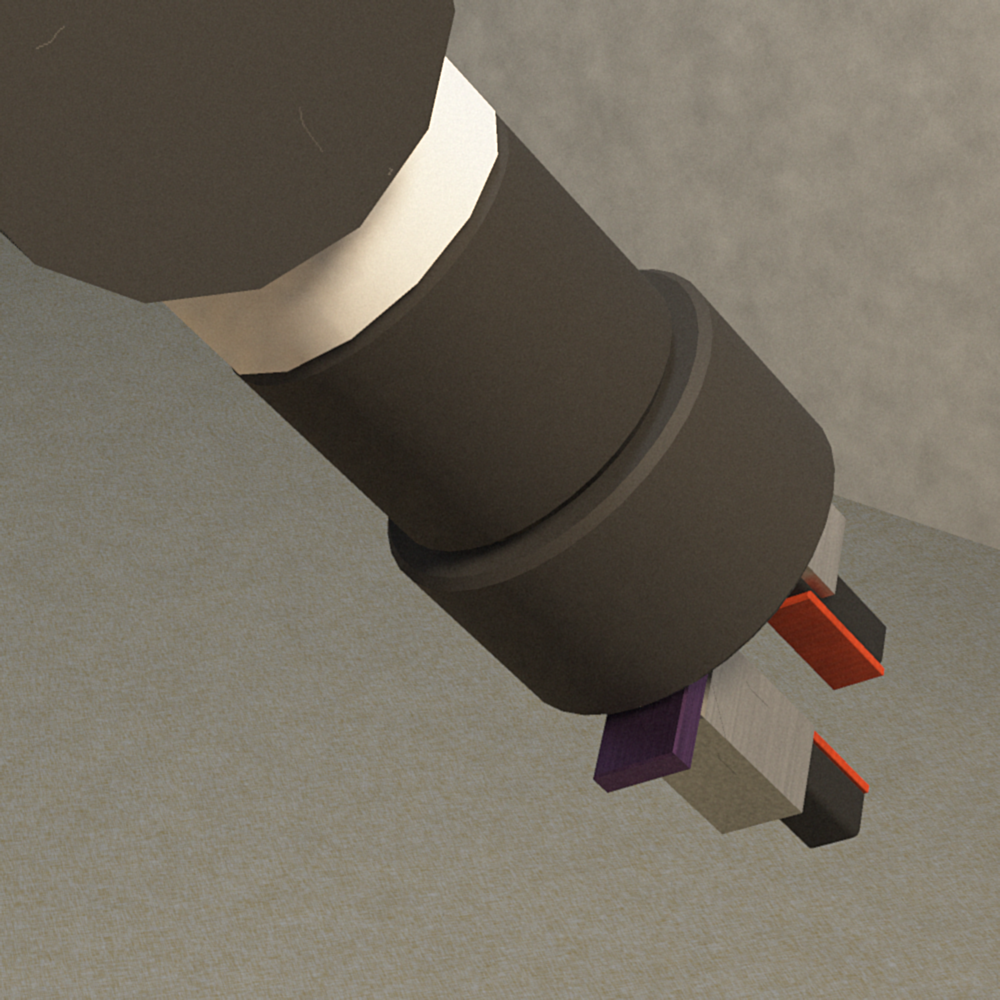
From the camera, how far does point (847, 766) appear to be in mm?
563

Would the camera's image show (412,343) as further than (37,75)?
Yes

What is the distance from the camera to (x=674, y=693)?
51.8 cm

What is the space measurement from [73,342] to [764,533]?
10.235 feet

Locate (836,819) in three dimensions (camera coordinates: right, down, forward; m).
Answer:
(0.072, 0.069, 0.555)

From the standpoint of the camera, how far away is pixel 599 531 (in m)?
0.490

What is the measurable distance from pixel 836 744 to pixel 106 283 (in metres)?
2.156

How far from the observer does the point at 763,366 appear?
52.5 centimetres

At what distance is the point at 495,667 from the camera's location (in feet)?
8.726

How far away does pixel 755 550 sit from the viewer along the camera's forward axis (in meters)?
0.506

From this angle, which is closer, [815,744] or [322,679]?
[815,744]

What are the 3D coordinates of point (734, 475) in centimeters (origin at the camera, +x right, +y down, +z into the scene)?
(4.5, -0.5, 50.1)

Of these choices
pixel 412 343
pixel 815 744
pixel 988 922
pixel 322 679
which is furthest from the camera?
pixel 322 679

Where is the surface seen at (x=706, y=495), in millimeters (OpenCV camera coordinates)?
(40, -1, 497)

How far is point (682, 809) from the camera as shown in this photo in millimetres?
2397

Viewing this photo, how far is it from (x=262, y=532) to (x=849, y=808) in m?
2.430

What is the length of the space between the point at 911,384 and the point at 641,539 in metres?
2.564

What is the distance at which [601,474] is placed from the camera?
1.625 feet

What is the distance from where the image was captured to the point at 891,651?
8.951ft

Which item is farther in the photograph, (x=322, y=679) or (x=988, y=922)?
(x=322, y=679)

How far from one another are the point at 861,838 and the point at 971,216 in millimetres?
851

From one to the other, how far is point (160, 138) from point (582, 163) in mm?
2868

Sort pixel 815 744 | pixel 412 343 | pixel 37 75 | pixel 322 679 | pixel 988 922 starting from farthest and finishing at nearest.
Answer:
pixel 322 679 → pixel 988 922 → pixel 815 744 → pixel 412 343 → pixel 37 75
